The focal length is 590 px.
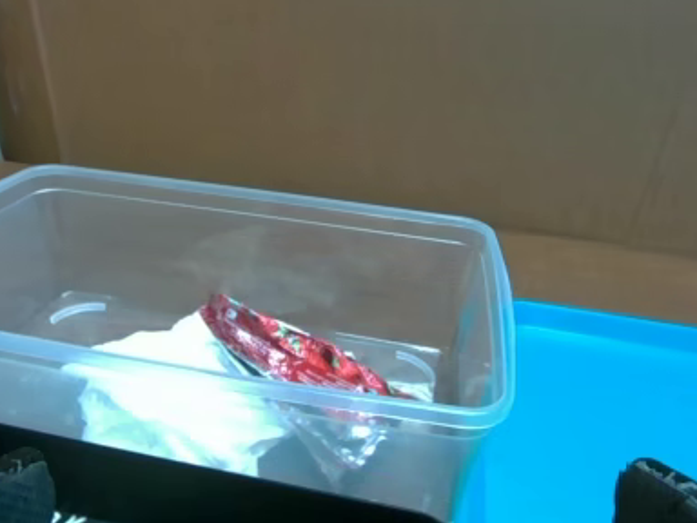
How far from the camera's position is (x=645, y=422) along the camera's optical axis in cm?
36.2

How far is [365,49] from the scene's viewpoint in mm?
553

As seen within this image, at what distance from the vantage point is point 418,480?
0.805 ft

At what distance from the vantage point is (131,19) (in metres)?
0.586

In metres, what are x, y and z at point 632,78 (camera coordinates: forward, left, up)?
(0.520, -0.248, 0.159)

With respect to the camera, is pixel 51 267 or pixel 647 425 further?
pixel 51 267

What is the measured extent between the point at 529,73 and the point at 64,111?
0.493 m

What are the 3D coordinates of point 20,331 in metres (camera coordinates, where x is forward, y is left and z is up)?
(0.391, 0.221, -0.047)

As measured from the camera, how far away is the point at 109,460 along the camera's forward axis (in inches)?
9.94

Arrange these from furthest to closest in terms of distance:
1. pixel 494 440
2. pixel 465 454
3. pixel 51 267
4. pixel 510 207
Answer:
1. pixel 510 207
2. pixel 51 267
3. pixel 494 440
4. pixel 465 454

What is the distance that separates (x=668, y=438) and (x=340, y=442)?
8.92 inches

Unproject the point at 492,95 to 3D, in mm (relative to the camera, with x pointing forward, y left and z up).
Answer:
(549, -133, 153)

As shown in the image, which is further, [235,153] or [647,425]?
[235,153]

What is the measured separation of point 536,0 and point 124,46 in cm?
40.0

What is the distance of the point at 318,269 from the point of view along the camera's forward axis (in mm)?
411

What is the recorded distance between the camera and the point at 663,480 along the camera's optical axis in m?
0.085

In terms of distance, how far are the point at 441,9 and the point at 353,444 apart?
419 mm

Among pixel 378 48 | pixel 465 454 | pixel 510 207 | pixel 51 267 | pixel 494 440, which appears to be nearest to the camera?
pixel 465 454

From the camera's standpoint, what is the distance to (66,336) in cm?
39.4

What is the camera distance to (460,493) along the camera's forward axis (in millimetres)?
254

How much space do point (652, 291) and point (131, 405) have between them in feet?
1.440

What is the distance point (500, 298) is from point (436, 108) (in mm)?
324

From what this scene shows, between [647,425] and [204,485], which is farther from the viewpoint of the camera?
[647,425]
